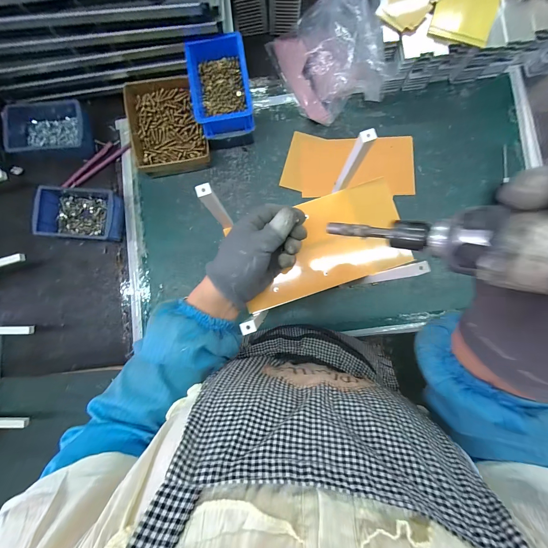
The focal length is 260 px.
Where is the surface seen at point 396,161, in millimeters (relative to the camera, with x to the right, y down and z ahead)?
(246, -226, 528)

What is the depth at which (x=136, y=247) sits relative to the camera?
53.8 centimetres

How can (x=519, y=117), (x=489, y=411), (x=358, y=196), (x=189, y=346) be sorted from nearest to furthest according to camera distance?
(x=489, y=411), (x=189, y=346), (x=358, y=196), (x=519, y=117)

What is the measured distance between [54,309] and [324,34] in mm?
764

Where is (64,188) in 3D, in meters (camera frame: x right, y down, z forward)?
(-0.426, -0.175, 0.536)

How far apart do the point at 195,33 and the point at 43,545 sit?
645 mm

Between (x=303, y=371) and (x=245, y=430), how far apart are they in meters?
0.113

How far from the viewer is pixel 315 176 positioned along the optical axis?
0.521m

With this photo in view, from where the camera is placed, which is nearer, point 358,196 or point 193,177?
point 358,196

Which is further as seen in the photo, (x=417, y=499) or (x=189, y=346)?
(x=189, y=346)

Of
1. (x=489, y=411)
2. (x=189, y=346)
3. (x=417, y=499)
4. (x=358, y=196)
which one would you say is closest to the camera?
(x=417, y=499)

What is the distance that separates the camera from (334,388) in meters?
0.243

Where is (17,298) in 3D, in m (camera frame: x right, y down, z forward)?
(-0.535, 0.050, 0.549)

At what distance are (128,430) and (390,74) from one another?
2.281 ft

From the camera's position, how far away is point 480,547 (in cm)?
14.7

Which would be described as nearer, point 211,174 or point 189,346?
point 189,346

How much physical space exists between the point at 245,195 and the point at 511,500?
0.528 metres

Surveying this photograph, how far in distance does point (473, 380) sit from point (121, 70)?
736 millimetres

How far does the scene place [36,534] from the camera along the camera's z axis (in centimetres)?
16.0

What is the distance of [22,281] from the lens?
554 mm

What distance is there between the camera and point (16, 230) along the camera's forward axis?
1.932 feet

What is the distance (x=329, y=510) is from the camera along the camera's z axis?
0.154 metres

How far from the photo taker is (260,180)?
54.0 centimetres
